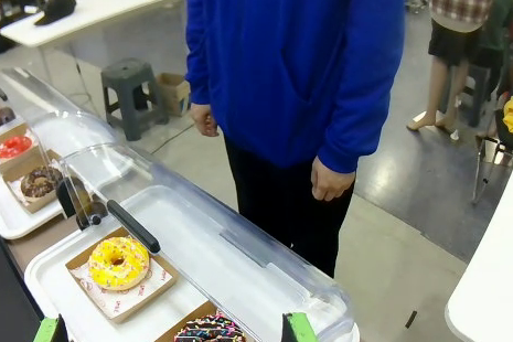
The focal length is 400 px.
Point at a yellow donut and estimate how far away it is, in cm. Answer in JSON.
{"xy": [119, 262], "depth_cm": 60.8}
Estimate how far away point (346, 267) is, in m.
1.535
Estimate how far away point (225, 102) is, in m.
0.849
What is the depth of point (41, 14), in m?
2.019
